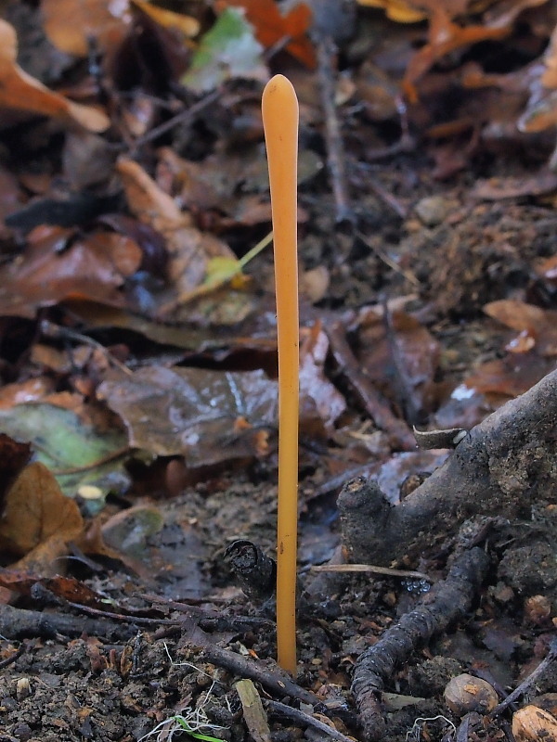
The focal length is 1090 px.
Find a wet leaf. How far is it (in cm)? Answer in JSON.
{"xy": [194, 413], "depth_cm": 27.1}
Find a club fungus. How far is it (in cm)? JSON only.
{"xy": [290, 344], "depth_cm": 18.0}
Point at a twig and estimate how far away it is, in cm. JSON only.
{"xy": [333, 126], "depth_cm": 35.2}
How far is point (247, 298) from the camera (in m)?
0.317
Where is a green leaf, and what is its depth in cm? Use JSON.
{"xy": [226, 54], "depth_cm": 35.8}
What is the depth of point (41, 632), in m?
0.201
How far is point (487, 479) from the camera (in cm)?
19.8
